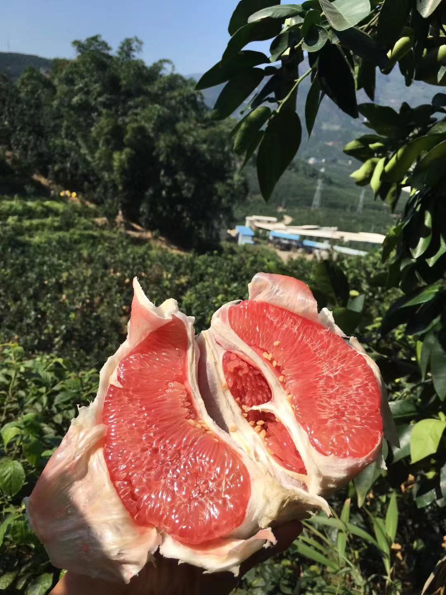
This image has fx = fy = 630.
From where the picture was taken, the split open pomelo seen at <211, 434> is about 324 mm away.
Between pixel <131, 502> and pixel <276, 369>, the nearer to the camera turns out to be pixel <131, 502>.
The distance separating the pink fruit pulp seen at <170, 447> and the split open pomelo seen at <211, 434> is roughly 22 mm.
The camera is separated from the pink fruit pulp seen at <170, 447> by 316 mm.
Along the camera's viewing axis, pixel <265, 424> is 346 mm out.
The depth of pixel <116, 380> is 330 mm.
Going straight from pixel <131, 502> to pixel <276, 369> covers 106 mm.
